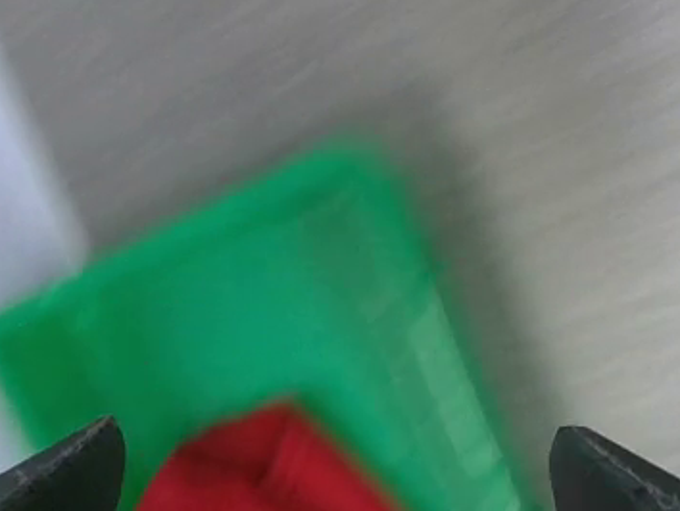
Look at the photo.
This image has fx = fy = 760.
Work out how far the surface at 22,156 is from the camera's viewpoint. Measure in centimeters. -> 43.1
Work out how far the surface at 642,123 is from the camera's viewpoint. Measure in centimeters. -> 30.0
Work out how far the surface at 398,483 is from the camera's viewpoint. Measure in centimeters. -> 37.6
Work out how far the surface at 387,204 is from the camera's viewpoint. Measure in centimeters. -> 30.4
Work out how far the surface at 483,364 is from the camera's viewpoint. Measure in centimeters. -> 34.8
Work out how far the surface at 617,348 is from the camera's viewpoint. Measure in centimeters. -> 32.1
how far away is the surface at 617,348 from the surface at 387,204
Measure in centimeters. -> 11.9
